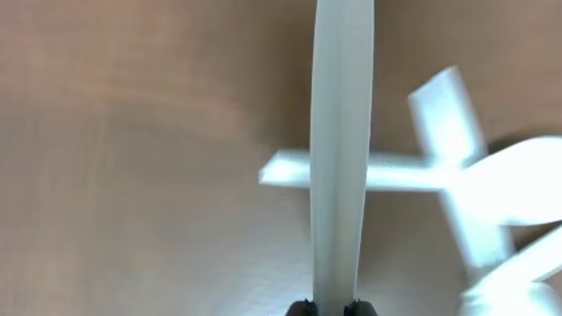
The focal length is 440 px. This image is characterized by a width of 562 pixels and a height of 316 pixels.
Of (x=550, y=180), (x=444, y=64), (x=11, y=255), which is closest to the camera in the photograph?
(x=550, y=180)

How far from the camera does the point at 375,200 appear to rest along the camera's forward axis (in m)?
0.23

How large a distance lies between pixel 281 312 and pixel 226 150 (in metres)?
0.09

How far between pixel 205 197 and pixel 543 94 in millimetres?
190

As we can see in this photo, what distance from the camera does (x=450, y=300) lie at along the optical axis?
219 mm

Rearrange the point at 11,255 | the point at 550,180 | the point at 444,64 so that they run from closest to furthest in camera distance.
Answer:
the point at 550,180 → the point at 444,64 → the point at 11,255

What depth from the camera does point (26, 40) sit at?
0.844 feet

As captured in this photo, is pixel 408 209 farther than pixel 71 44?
No

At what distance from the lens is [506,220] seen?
216mm

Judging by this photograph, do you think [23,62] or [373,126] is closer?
[373,126]

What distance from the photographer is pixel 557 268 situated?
0.21 metres

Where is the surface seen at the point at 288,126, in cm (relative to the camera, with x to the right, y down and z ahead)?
(0.5, -1.7, 23.5)

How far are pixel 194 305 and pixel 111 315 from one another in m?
0.04

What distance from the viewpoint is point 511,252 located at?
216mm

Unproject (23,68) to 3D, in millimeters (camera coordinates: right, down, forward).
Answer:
(-141, -49, 256)

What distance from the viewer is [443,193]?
222 mm

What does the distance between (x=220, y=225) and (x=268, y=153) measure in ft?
0.15

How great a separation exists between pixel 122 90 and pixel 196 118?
0.04 m

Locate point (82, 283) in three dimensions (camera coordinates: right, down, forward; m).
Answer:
(-0.107, 0.068, 0.244)

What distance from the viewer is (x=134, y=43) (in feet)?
0.82

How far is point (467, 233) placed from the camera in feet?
0.72

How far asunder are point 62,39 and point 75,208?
0.09m

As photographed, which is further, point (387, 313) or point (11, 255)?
point (11, 255)
